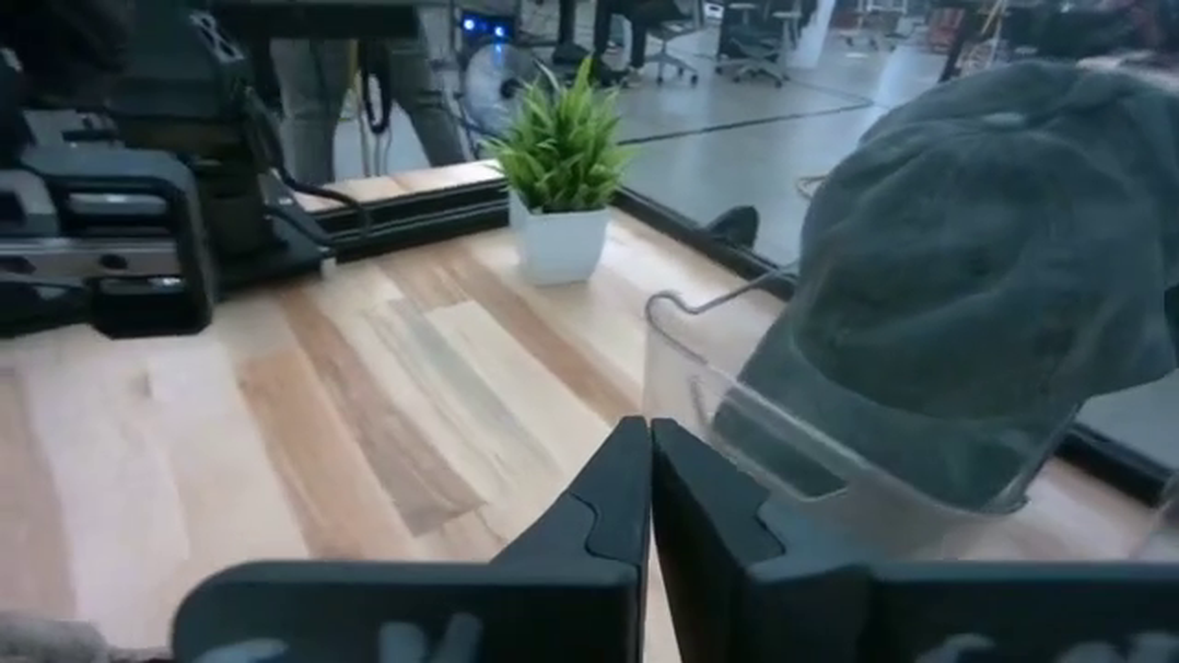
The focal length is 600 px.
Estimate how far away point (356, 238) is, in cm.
51.0
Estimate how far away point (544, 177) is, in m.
0.43
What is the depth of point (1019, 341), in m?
0.25
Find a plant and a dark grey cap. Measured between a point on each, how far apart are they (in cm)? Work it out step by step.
Plant: at (562, 157), depth ≈ 43.3 cm
Dark grey cap: at (988, 269), depth ≈ 25.5 cm
Offset in the image plane ≈ 21.7 cm
Depth offset = 43.3 − 25.5 = 17.8 cm
Straight-line distance = √(offset in the image plane² + depth offset²) = √(21.7² + 17.8²) = 28.1 cm
